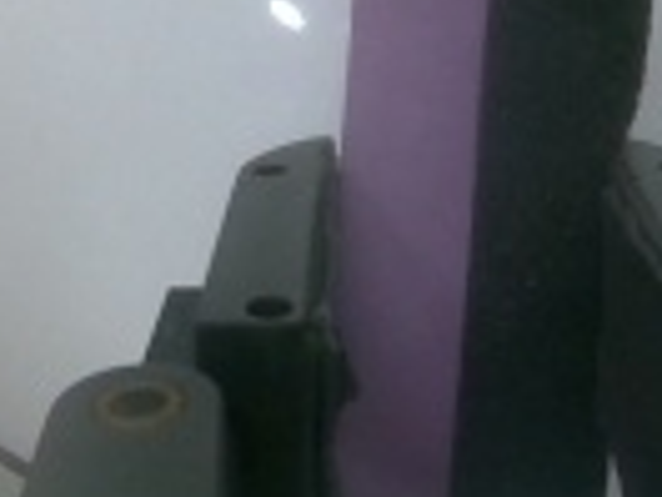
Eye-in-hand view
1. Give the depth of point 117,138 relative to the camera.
about 22.7 cm
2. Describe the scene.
A close-up, blurry view shows a gripper with dark grey parts on either side of a two-tone block, which looks like a whiteboard eraser with a purple layer and a black layer. Behind them is a plain, pale, shiny surface with a bright reflection near the top.
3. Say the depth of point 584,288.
about 9.6 cm
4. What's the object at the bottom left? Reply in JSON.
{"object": "grey gripper part with a round hole in its rounded end"}
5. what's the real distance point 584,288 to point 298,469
about 3.3 cm
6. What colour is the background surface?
The background surface is whitish grey.
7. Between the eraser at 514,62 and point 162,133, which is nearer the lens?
the eraser at 514,62
